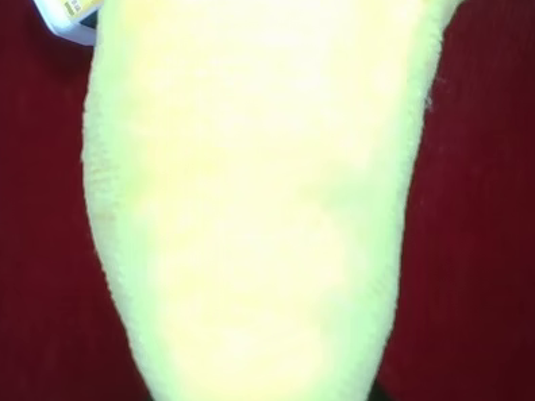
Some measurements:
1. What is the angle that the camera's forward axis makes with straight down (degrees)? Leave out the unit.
13
